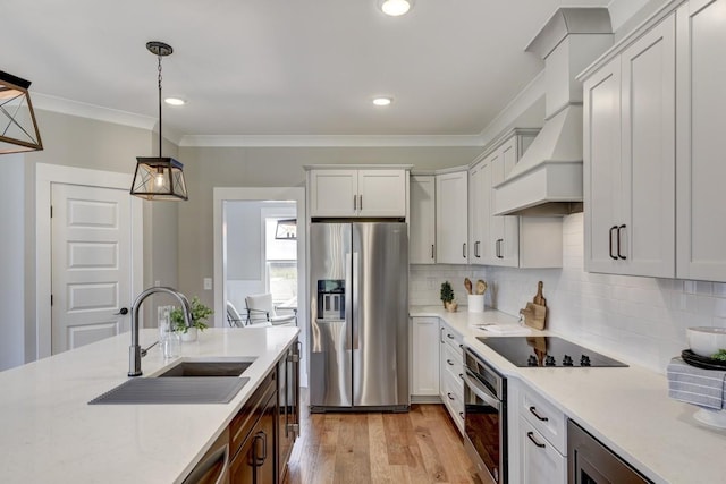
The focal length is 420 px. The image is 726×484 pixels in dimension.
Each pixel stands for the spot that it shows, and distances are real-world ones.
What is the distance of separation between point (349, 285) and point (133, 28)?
2.39 m

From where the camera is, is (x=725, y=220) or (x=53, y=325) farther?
(x=53, y=325)

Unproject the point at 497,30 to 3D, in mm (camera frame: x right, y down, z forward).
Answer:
(731, -1153, 2293)

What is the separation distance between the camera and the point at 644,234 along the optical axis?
1543 millimetres

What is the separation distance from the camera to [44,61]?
8.77ft

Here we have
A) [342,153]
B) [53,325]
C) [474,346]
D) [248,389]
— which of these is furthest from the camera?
[342,153]

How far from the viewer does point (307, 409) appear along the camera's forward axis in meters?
3.83

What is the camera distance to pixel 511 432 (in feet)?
6.82

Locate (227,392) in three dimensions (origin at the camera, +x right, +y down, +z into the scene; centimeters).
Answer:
(-51, 57, 159)

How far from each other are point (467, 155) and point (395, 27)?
93.3 inches

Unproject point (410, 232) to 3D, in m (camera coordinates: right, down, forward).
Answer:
(0.46, -0.09, 4.15)

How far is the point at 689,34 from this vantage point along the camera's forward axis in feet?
4.34

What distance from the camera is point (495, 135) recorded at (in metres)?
3.97

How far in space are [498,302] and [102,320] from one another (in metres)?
3.51

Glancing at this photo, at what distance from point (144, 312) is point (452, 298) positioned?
2.86m

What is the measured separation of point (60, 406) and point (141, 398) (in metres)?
0.24

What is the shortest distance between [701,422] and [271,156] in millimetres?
3957

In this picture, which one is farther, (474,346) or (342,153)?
(342,153)

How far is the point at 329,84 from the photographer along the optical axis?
3.02 metres

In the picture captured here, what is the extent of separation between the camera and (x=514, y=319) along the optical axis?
11.3ft

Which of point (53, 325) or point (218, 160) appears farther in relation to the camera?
point (218, 160)

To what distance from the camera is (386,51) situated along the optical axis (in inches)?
99.7

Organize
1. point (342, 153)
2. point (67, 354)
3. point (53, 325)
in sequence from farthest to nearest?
point (342, 153)
point (53, 325)
point (67, 354)
